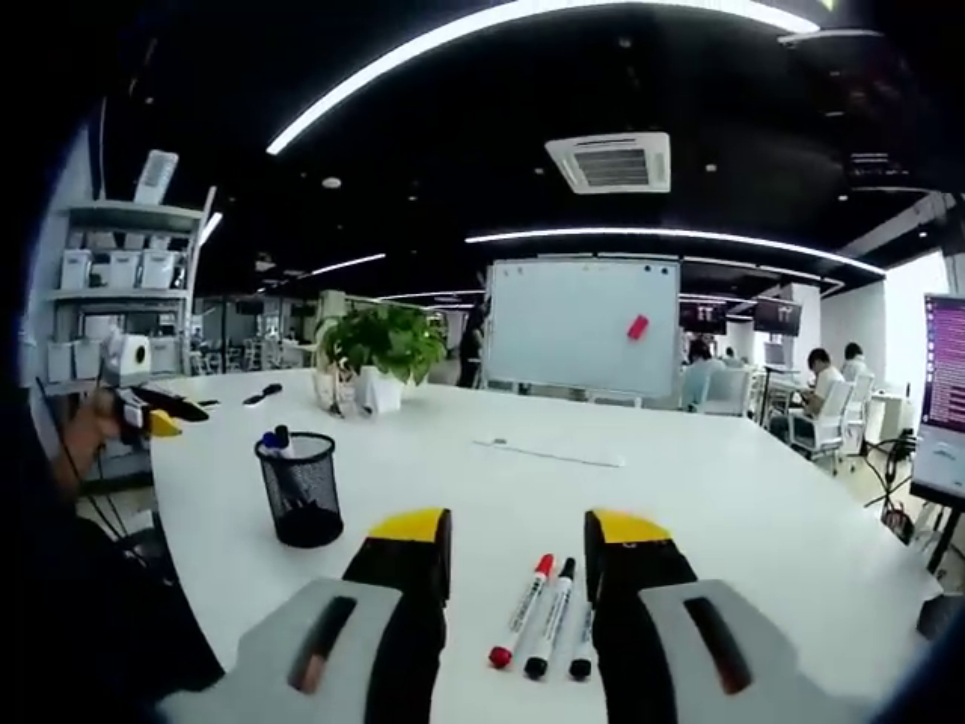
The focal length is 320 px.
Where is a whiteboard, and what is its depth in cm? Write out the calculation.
Pixel: (564, 312)
Opposite edges: (579, 386), (586, 259)
Size in pixels = sqrt((586 - 579)^2 + (386 - 259)^2) = 127 px
Physical size ≈ 58.9 cm
Distance from the camera = focal length * physical size / size in pixels = 320 * 58.9 / 127 = 148.4 cm
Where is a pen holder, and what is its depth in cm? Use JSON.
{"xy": [299, 481], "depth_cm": 23.2}
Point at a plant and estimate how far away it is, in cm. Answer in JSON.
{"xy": [389, 338], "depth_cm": 76.4}
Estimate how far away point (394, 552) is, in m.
0.072
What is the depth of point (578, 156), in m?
2.080
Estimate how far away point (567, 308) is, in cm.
143.4
